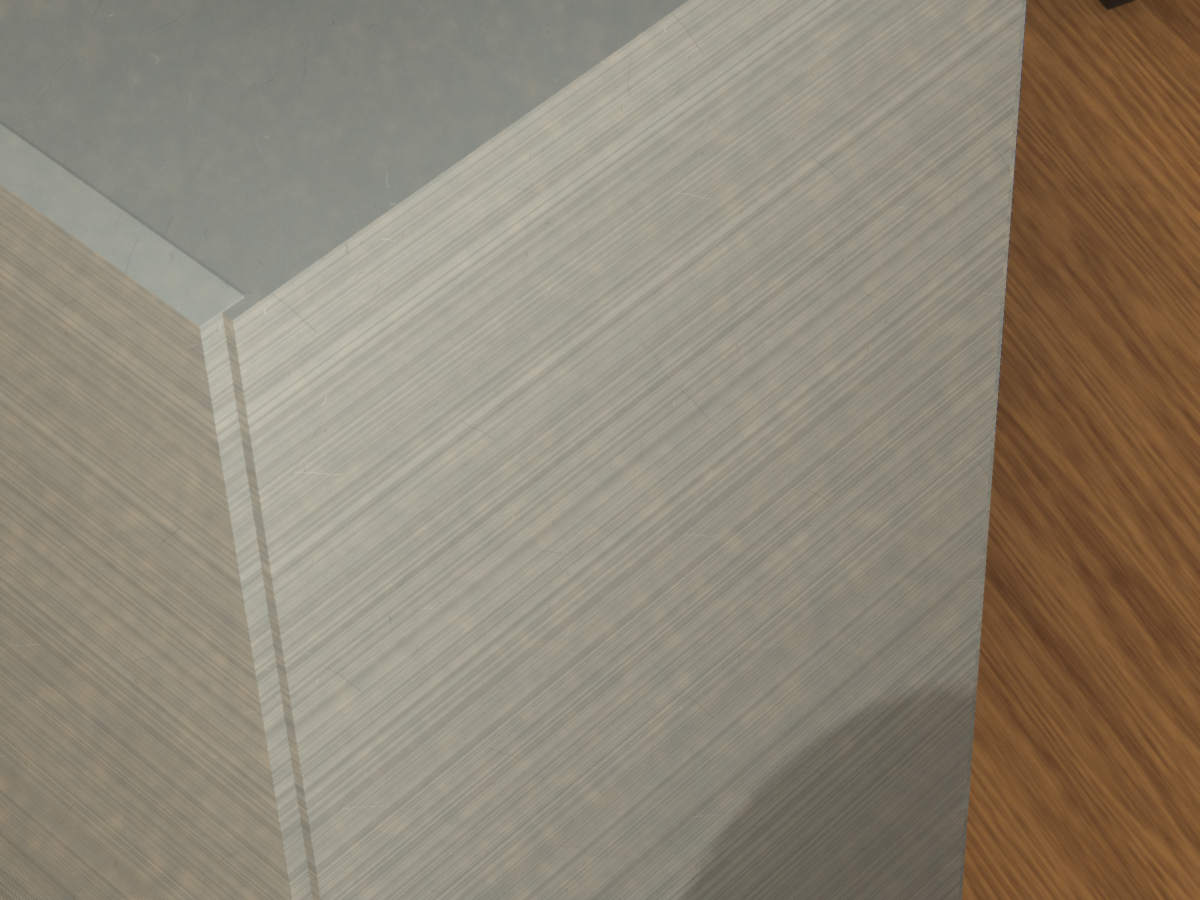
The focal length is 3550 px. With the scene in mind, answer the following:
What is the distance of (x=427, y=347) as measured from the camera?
84.8 centimetres

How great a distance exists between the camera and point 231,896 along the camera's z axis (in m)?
0.973

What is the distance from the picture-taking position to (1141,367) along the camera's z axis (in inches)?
101.51

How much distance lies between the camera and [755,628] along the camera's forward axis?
1.053m

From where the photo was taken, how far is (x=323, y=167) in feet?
2.686

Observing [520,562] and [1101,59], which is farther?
[1101,59]

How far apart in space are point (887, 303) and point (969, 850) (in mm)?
1322

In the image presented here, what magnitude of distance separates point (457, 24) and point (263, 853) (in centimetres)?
23.2

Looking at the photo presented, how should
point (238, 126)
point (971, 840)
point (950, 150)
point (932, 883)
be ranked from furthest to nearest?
point (971, 840) → point (932, 883) → point (950, 150) → point (238, 126)

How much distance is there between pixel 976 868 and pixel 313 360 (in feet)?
4.993

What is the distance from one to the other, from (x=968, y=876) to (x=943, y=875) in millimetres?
1024

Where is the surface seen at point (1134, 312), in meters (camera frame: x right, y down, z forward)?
(0.394, -0.101, 2.617)

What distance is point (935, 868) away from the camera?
4.115ft

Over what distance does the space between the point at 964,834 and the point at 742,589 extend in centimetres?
26.8

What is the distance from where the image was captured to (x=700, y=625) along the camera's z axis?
3.367ft

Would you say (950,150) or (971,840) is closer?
(950,150)

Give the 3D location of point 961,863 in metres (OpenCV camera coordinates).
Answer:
(0.130, 0.149, 1.280)

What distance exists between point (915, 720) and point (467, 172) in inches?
16.03

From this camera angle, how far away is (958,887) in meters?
1.280

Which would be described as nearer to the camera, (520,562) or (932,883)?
(520,562)

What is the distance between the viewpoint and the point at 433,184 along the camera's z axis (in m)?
0.816

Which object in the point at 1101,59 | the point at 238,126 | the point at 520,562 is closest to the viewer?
the point at 238,126

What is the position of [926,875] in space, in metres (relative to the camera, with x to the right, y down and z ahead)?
(0.115, 0.150, 1.251)
